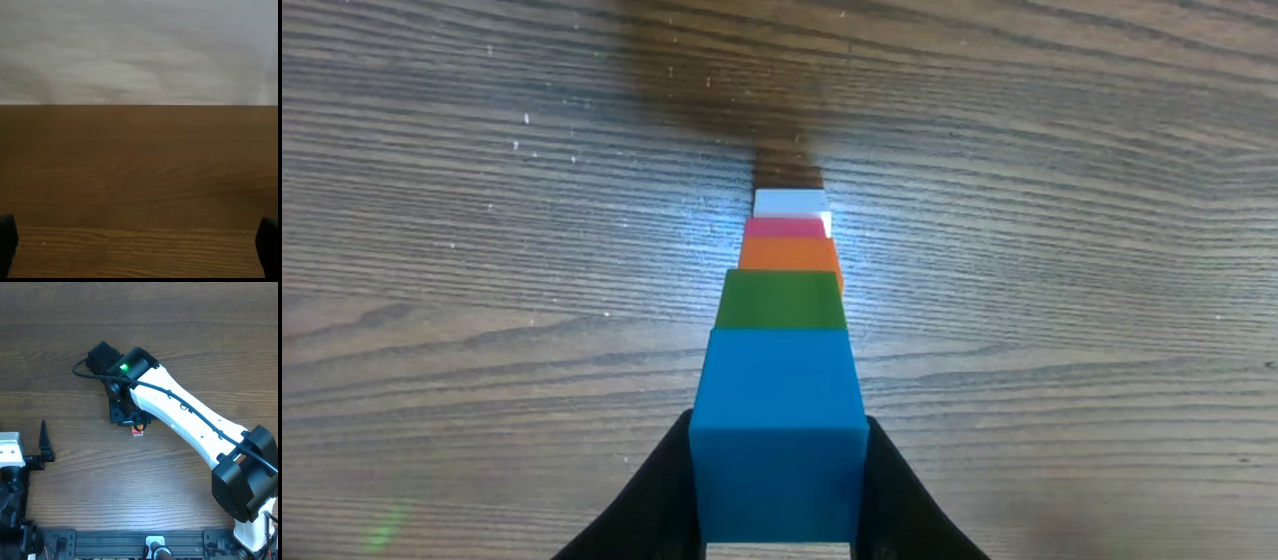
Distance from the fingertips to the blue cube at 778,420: 0.027 metres.
